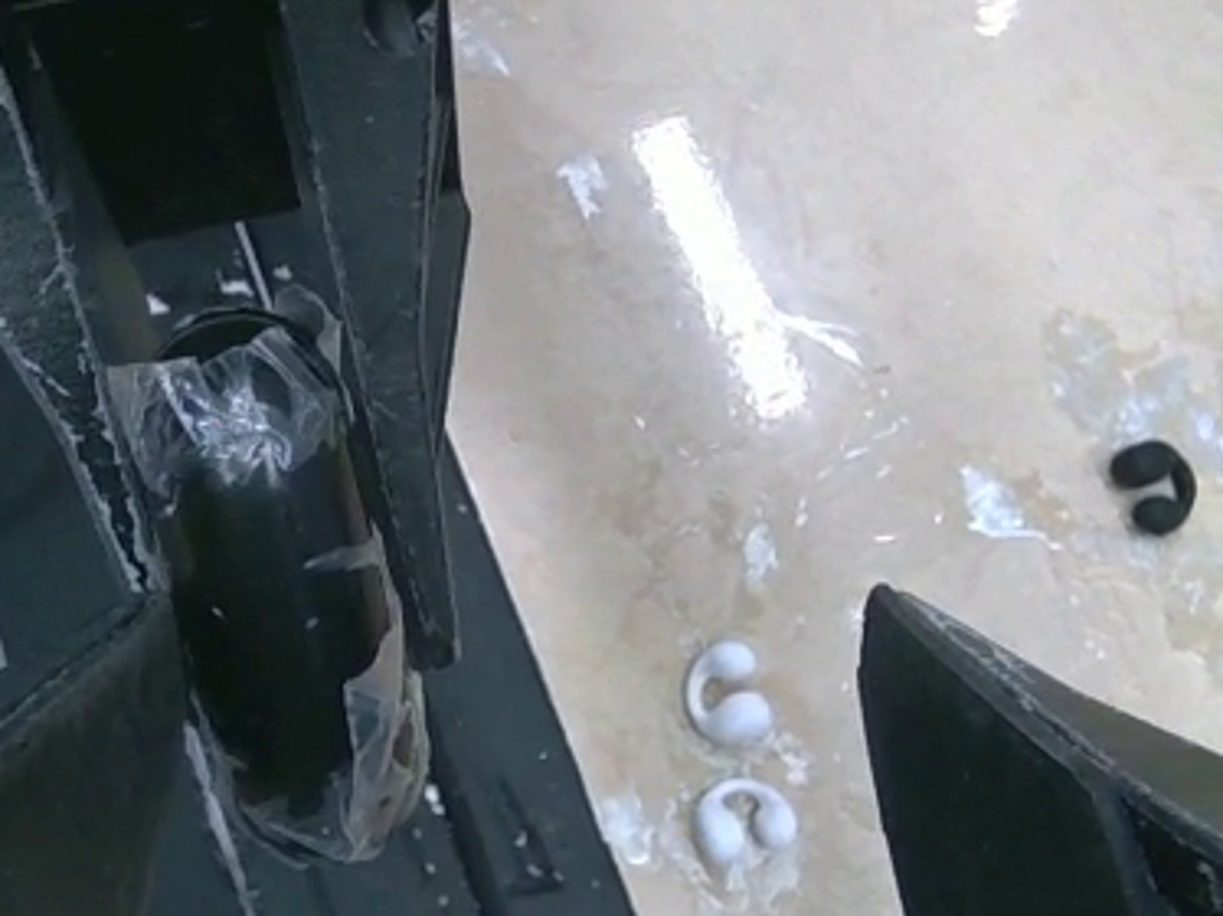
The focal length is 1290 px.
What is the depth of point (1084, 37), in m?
0.405
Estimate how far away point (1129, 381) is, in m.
0.378
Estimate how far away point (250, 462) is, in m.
0.140
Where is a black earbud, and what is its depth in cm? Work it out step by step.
Position in the image: (1146, 462)
Edge pixels: (1136, 446), (1179, 527)
Size in the image = sqrt((1179 - 1136)^2 + (527 - 446)^2) = 92 px
True size: about 2.5 cm
Distance = focal length * true size / size in the image = 1290 * 2.5 / 92 = 35.1 cm
